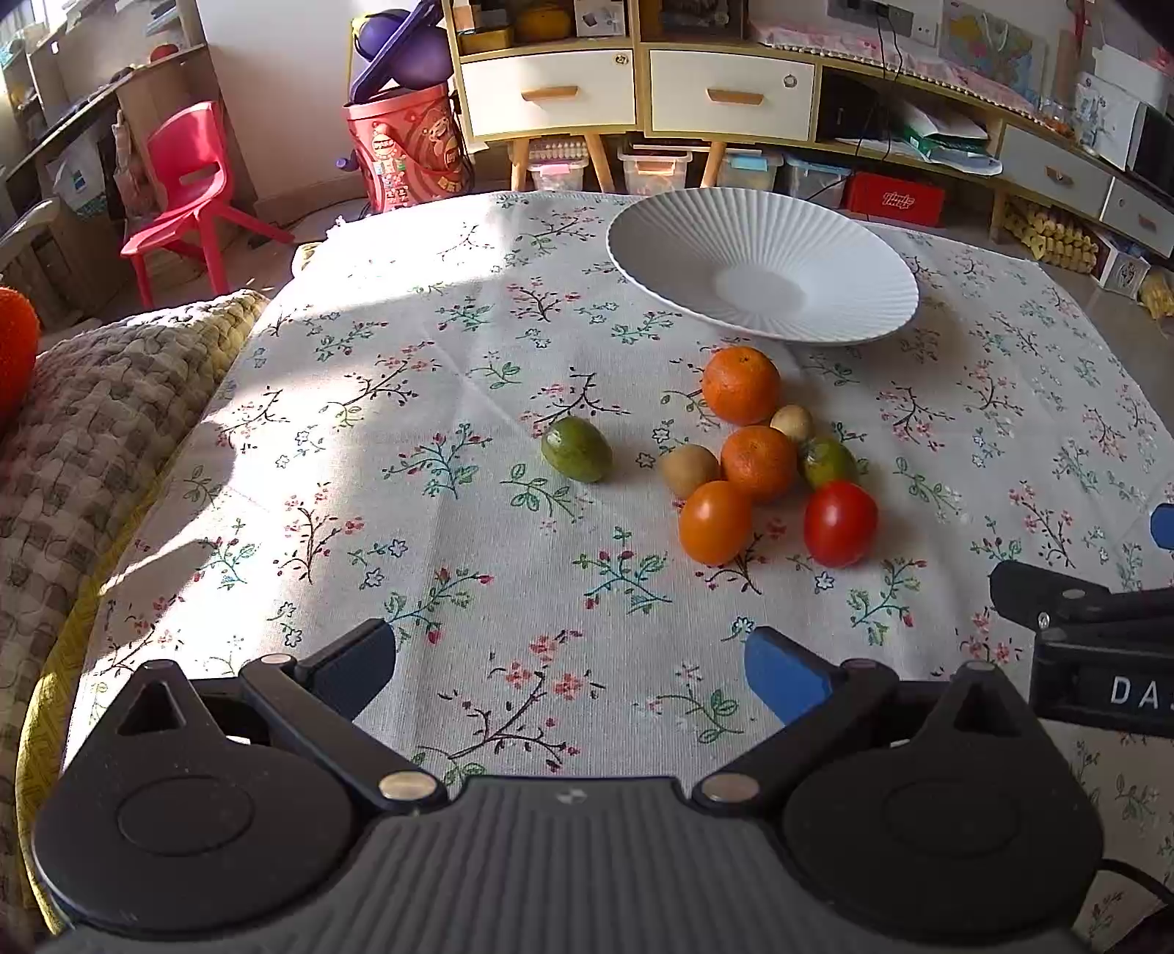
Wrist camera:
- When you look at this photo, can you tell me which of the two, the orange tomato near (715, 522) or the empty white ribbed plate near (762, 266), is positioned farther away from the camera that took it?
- The empty white ribbed plate
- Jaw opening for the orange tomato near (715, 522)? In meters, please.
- 0.031 meters
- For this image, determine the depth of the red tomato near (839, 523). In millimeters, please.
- 207 millimeters
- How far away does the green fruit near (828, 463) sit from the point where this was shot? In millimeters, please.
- 229 millimeters
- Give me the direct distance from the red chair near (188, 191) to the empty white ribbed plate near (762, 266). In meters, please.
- 1.467 meters
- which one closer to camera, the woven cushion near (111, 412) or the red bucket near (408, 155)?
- The woven cushion
